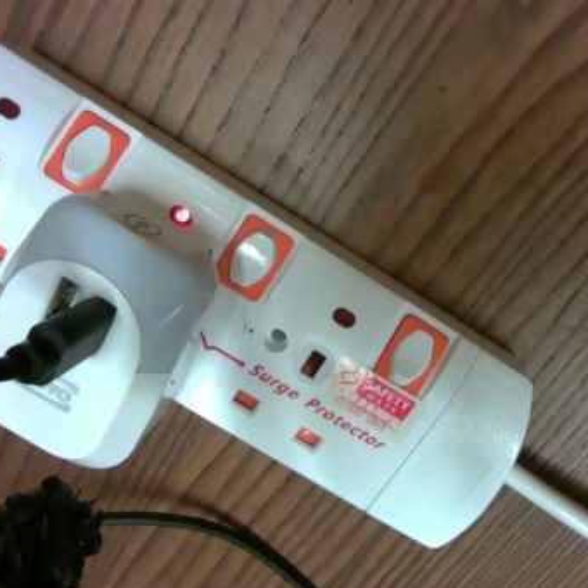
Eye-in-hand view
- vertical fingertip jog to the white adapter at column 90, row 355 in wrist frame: 0.008 meters up
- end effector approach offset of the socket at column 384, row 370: 0.072 meters
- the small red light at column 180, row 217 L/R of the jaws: left
